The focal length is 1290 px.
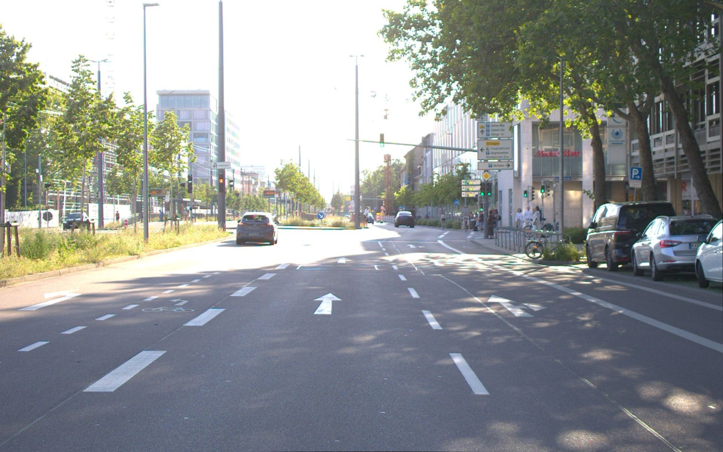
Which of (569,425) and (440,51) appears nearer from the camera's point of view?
(569,425)

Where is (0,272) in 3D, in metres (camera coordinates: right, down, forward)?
(-6.64, 0.94, 23.90)

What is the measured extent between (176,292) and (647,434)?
14.9 metres

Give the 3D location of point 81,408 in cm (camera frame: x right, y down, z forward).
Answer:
(-206, 138, 960)

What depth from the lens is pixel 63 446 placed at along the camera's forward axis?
8.18 meters

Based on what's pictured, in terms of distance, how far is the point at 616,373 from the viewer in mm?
12372

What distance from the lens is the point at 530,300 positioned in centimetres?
2194

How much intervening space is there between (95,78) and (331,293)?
18911 millimetres

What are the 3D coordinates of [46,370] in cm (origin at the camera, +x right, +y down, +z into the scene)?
(-286, 135, 1179)

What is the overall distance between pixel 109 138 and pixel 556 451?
33.0 m

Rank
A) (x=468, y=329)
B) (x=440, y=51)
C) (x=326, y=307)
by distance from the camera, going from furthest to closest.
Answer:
(x=440, y=51), (x=326, y=307), (x=468, y=329)

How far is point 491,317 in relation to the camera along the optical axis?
18.5 meters

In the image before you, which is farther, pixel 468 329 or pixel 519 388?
pixel 468 329

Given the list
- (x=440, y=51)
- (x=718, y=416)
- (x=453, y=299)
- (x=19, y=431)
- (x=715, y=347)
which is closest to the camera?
(x=19, y=431)

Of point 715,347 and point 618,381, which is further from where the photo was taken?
point 715,347

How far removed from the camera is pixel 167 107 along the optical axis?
49629mm

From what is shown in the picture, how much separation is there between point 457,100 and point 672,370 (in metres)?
40.8

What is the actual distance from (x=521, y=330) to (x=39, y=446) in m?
9.39

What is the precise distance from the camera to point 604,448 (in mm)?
8232

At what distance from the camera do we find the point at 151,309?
1878 centimetres

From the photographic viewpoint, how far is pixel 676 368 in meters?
12.8

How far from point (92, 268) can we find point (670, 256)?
43.8 feet

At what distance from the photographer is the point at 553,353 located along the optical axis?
1393 centimetres
